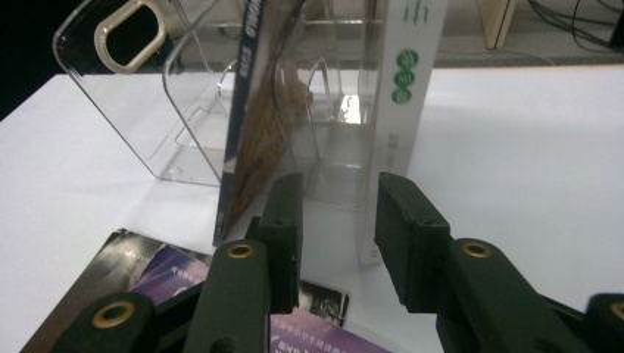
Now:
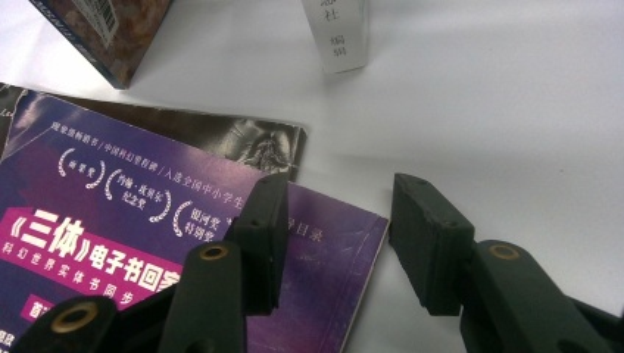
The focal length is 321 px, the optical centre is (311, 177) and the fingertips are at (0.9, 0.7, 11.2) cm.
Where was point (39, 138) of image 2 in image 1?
[160, 277]
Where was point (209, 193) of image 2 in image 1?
[292, 332]
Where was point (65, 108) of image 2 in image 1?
[183, 257]
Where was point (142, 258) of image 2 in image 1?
out of view
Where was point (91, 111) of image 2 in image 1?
[202, 261]
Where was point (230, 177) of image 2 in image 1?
[306, 322]
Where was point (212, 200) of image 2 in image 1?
[294, 337]
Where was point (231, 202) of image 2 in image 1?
[307, 339]
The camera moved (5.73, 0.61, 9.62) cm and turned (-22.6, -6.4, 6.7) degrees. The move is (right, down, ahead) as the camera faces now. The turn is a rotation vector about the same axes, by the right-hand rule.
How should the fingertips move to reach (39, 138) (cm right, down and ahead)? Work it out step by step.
Same point in image 1: (160, 277)
Lens distortion: small
With the camera's turn undone = (160, 277) rotated by (22.6, 6.4, -6.7) degrees = (212, 159)
Parallax in x = 212 - 39 = 173 px
Pixels from centre = 212 - 311 = -99 px
Depth = (focal length * move right - pixels from centre * move ahead) / parallax = (321 * 5.73 - (-99) * 9.62) / 173 = (1839.33 - (-952.38)) / 173 = 2791.71 / 173 = 16.1 cm
Right of the camera: about -13.8 cm
Down from the camera: about -1.9 cm
From the fingertips = (right, down, depth) - fingertips = (-13.8, -1.9, 16.1) - (0.9, 0.7, 11.2) = (-14.7, -2.6, 4.9) cm
Is that point where the fingertips would close? no
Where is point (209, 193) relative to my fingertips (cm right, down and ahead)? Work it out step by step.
Same point in image 1: (292, 332)
Lens distortion: small
With the camera's turn undone = (292, 332) rotated by (22.6, 6.4, -6.7) degrees = (338, 194)
Parallax in x = 338 - 209 = 129 px
Pixels from centre = 338 - 311 = 27 px
Depth = (focal length * move right - pixels from centre * move ahead) / parallax = (321 * 5.73 - 27 * 9.62) / 129 = (1839.33 - 259.74) / 129 = 1579.59 / 129 = 12.2 cm
Right of the camera = (x - centre x) * depth / focal length = (209 - 311) * 12.2 / 321 = -3.9 cm
Down from the camera = (y - centre y) * depth / focal length = (193 - 177) * 12.2 / 321 = 0.6 cm
From the fingertips = (right, down, depth) - fingertips = (-3.9, 0.6, 12.2) - (0.9, 0.7, 11.2) = (-4.8, -0.1, 1.0) cm
Is that point where the fingertips would close? maybe
